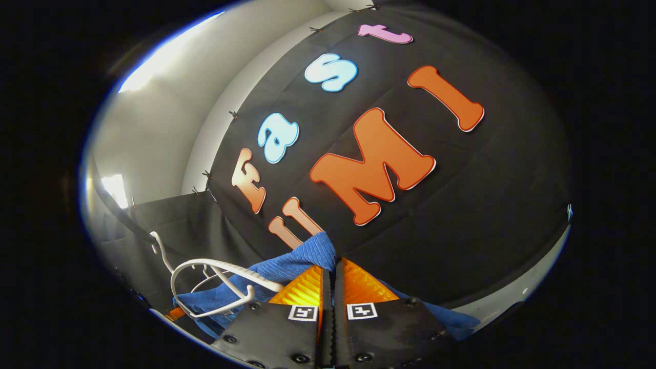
pixel column 267, row 130 distance from lens: 70 cm
the blue garment at column 287, row 267 depth from viewpoint: 14 cm
farther of pixel column 314, row 129 and pixel column 382, row 110: pixel column 314, row 129
pixel column 363, row 234 distance to camera: 61 cm
